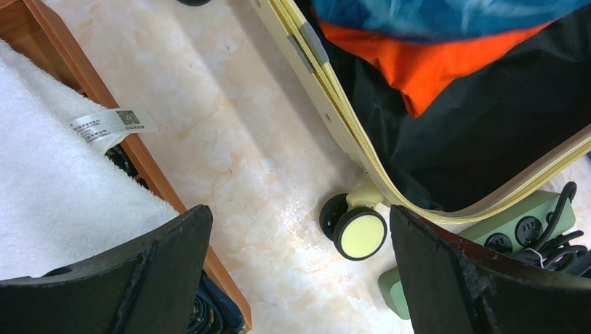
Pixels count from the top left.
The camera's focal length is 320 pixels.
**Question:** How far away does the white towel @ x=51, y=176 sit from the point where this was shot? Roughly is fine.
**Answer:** Approx. 21 centimetres.

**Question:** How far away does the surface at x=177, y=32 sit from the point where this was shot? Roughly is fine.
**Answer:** Approx. 32 centimetres.

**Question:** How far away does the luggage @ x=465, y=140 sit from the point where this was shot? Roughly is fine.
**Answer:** Approx. 34 centimetres.

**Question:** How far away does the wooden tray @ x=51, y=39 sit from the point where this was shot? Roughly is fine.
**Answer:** Approx. 26 centimetres.

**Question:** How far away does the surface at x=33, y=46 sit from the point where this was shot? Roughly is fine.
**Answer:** Approx. 29 centimetres.

